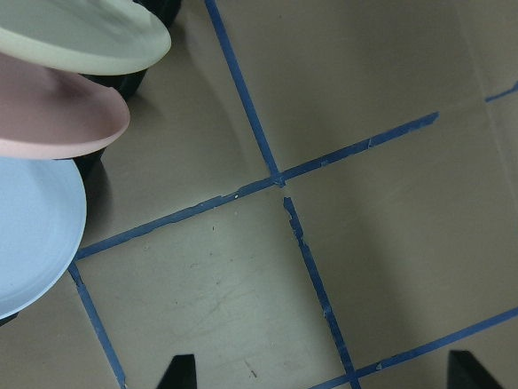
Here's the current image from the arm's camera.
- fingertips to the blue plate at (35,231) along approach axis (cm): 27
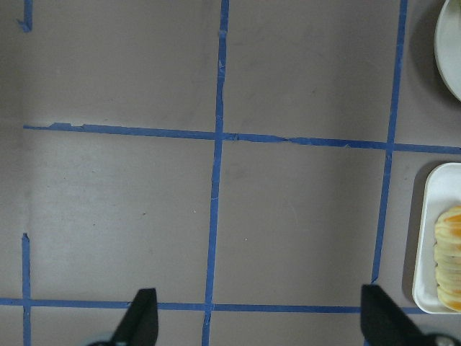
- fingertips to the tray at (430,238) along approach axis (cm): 32
